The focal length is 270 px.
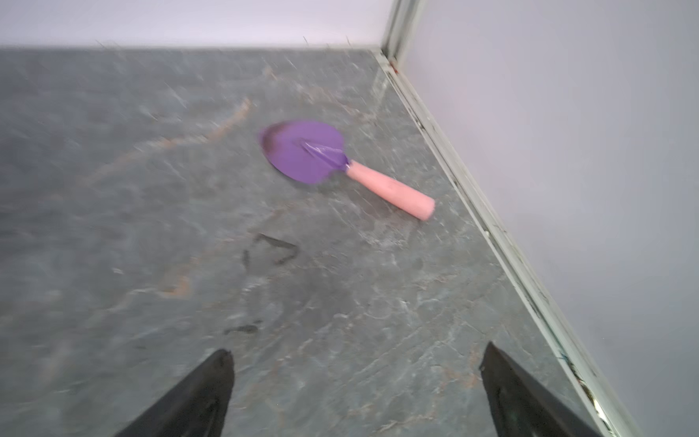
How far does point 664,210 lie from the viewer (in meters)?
0.208

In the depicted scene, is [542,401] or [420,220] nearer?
[542,401]

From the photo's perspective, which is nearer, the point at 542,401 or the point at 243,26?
the point at 542,401

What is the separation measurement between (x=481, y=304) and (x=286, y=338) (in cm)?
19.0

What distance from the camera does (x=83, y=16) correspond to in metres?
0.314

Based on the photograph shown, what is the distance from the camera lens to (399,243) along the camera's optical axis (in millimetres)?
280

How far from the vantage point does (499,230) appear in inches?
12.76

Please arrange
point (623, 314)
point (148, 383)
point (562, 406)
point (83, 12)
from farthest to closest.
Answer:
point (83, 12)
point (623, 314)
point (148, 383)
point (562, 406)

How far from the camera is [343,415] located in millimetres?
201

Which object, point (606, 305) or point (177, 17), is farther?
point (177, 17)

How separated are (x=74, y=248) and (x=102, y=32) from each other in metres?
0.273

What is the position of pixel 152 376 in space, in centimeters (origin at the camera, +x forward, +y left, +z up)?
(18.9, 13.6, -10.2)

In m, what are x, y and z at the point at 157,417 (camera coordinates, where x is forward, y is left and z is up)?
(0.065, 0.045, -0.044)

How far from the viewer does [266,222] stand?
260 millimetres

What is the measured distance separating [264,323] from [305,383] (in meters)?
0.053

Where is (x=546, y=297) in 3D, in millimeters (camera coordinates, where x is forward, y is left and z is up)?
(298, -226, -84)

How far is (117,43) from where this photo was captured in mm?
331

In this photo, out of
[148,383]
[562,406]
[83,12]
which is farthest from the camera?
[83,12]

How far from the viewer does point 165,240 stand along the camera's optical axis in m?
0.233

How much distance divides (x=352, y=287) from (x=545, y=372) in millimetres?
197

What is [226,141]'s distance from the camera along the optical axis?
295 mm

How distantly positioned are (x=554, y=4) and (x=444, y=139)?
175mm

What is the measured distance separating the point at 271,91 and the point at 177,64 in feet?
0.380
